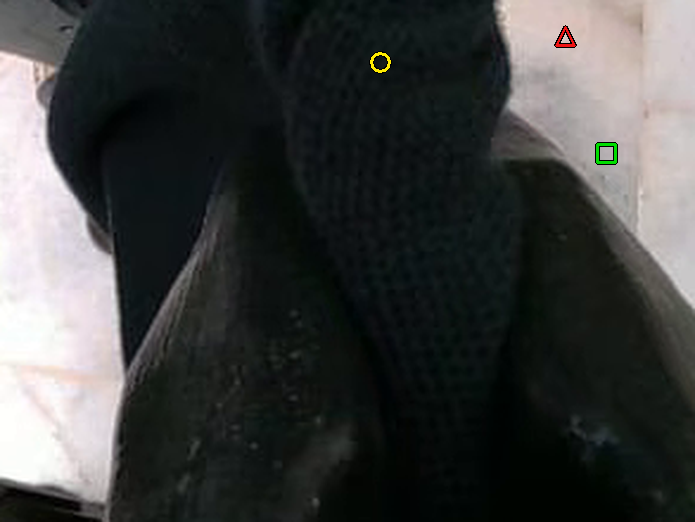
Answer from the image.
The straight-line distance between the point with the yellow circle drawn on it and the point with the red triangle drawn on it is 86.1cm.
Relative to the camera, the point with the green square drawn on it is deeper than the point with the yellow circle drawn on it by 78.8cm.
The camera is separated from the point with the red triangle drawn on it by 87.5cm.
